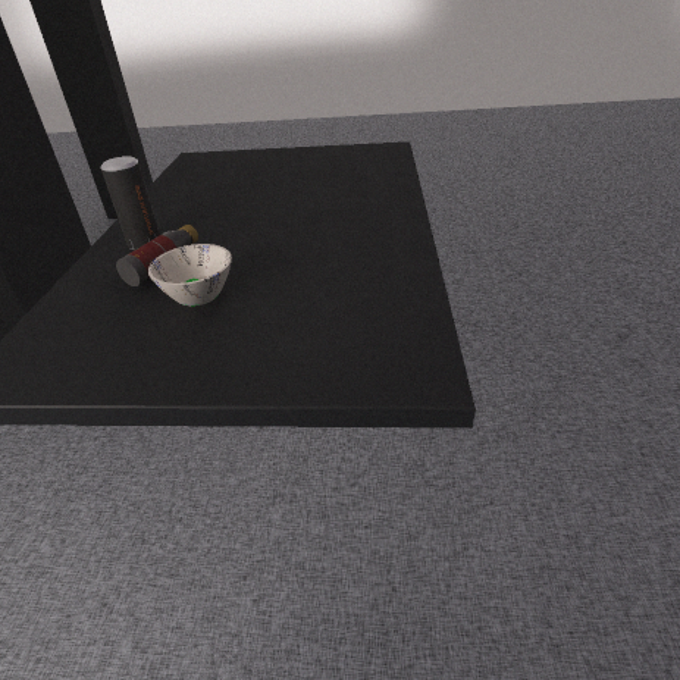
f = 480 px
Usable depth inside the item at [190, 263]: 39 mm
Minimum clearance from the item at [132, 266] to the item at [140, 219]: 34 mm
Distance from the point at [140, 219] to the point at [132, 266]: 118 mm
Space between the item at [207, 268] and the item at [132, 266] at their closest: 33 mm
